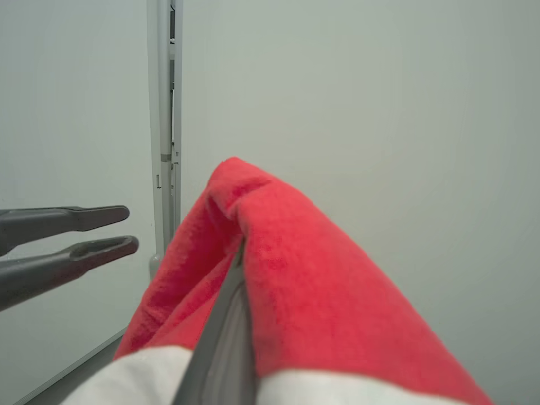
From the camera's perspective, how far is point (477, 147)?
47.0 centimetres

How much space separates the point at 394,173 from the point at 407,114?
0.109 metres

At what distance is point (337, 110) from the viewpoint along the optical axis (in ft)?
1.802

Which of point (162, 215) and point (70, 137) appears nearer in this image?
point (70, 137)

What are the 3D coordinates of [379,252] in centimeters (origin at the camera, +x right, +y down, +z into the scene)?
(22.8, 10.4, 58.1)

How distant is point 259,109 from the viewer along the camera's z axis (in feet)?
2.030

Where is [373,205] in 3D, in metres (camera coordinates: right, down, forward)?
(0.211, 0.006, 0.566)

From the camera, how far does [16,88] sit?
377mm

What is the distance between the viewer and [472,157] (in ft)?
1.560

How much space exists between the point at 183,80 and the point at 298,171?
379 mm

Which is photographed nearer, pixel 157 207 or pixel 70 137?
pixel 70 137

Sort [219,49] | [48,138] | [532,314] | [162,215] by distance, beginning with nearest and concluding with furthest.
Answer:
[48,138] < [532,314] < [219,49] < [162,215]

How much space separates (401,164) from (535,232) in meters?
0.241

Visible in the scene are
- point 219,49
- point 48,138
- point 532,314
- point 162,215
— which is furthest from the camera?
point 162,215

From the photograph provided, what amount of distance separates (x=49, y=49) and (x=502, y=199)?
0.779m

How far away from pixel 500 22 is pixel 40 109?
0.726m

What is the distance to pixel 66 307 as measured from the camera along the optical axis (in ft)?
1.734

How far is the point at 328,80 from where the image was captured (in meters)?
0.539

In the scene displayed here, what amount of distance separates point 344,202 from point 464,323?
0.328m

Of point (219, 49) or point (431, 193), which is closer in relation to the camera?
point (431, 193)

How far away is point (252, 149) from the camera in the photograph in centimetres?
65.2

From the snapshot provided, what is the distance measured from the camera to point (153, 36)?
556mm

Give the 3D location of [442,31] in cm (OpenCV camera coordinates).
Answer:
(28.1, -27.7, 44.4)
